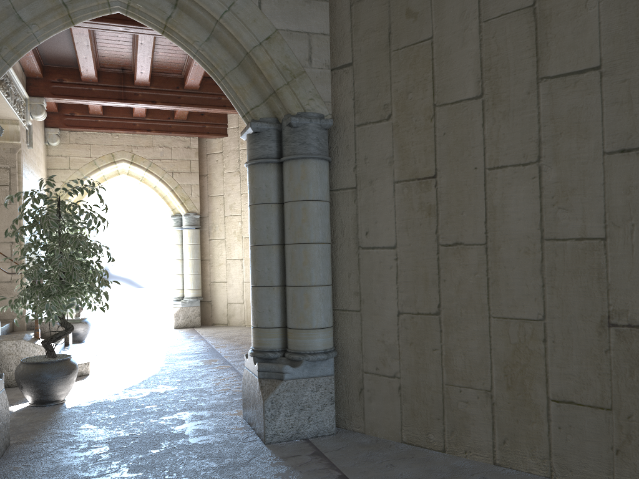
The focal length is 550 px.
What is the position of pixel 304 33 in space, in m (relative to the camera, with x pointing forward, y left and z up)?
(3.01, 0.08, 1.27)

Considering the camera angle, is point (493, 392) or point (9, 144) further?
point (9, 144)

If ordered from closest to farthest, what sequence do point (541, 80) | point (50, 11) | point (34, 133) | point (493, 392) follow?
point (541, 80)
point (493, 392)
point (50, 11)
point (34, 133)

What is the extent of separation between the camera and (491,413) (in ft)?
8.33

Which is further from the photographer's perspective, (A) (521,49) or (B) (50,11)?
(B) (50,11)

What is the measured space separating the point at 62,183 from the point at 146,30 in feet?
13.2

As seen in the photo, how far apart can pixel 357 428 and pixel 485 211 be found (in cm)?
139

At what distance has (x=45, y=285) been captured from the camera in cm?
400

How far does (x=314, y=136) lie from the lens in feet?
9.83

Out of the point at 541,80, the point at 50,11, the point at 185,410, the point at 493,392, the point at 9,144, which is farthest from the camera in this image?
the point at 9,144

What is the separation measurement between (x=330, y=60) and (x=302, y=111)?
15.4 inches

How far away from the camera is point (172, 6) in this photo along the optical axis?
9.61ft

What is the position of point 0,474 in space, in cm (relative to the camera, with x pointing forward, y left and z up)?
(257, 148, -98)

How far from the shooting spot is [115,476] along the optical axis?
2.52 metres

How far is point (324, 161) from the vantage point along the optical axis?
9.96 feet

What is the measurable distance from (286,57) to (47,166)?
20.1 feet

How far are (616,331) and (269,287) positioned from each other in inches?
67.6

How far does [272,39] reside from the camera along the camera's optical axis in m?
2.95

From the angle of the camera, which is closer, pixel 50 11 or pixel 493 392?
pixel 493 392

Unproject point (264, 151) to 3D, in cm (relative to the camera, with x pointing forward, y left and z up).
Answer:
(308, 31, 64)

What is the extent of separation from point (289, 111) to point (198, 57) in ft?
1.94

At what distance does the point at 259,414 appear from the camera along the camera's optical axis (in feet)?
9.86

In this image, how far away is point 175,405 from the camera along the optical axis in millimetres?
3766
